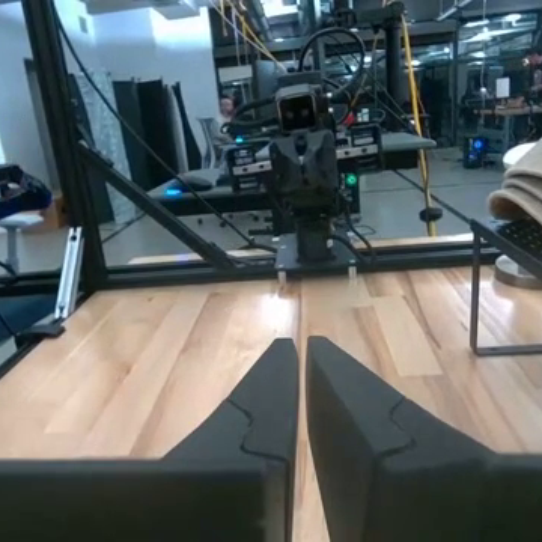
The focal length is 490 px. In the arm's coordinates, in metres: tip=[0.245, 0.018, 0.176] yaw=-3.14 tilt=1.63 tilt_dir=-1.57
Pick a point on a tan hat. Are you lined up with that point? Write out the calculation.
Tan hat: at (512, 204)
Where the gripper would land if lowered straight down: below the image
Offset right in the image: about 0.191 m
Offset up in the image: about 0.289 m
Image right, in the arm's axes = (cos(yaw), sin(yaw)) = (cos(-3.14), sin(-3.14)) = (-1.000, -0.002)
Image up, in the arm's axes = (-sin(yaw), cos(yaw)) = (0.002, -1.000)
Move = offset right * image right + offset up * image up = 0.191 * (-1.000, -0.002) + 0.289 * (0.002, -1.000) = (-0.190, -0.289) m
Goal = tip + move = (0.245, 0.018) + (-0.190, -0.289) = (0.055, -0.271) m
Length of the move = sqrt((-0.190)^2 + (-0.289)^2) = 0.346 m
Lined up (within 0.02 m)? 0.346 >= 0.02, so no
